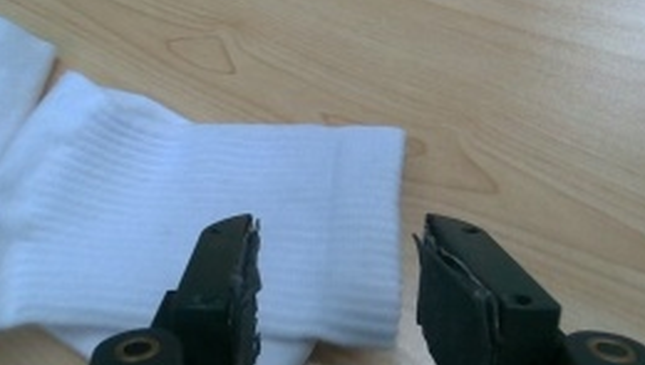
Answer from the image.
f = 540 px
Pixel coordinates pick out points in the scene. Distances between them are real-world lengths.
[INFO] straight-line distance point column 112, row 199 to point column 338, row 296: 3 inches
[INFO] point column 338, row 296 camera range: 6 inches
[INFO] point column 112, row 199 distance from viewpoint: 7 inches
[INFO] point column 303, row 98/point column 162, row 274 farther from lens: Point column 303, row 98
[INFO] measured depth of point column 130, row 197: 7 inches
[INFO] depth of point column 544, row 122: 7 inches
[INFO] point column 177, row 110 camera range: 8 inches
